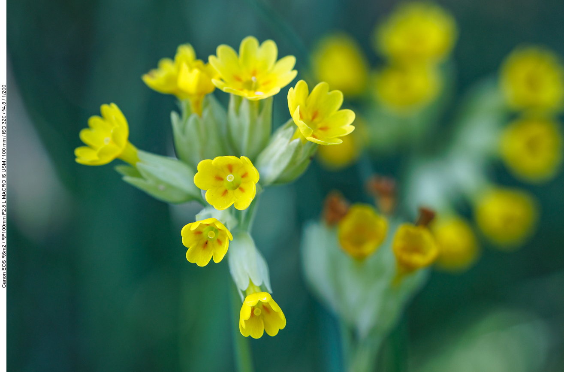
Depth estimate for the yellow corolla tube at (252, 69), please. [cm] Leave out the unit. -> 9.1
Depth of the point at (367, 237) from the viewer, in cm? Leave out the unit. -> 10.5
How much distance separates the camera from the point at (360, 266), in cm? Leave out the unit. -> 11.1
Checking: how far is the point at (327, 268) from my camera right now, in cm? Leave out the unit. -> 11.3
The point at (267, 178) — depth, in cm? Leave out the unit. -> 8.9
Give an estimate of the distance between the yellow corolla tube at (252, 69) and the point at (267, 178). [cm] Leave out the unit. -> 1.7
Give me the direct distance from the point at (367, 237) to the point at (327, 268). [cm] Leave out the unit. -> 1.3
